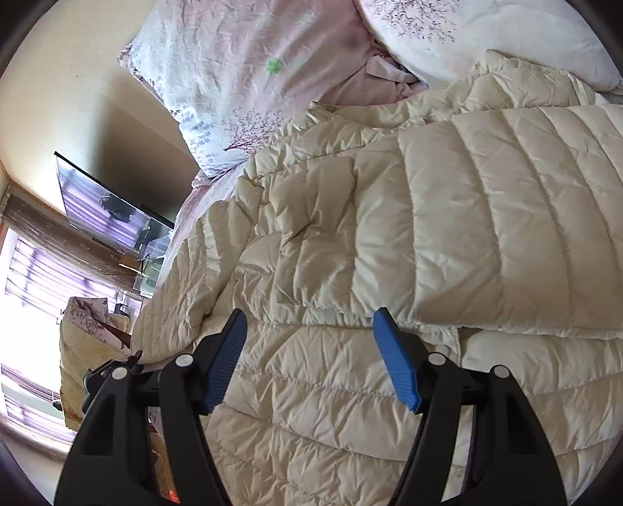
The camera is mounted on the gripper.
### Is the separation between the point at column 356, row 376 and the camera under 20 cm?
yes

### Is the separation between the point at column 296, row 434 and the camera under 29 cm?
yes

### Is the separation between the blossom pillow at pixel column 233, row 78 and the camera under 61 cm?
yes

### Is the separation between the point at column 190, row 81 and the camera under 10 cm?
no

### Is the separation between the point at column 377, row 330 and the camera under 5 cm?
no

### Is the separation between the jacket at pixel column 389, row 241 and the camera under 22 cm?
yes

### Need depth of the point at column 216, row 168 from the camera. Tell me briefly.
42.6 cm, roughly.

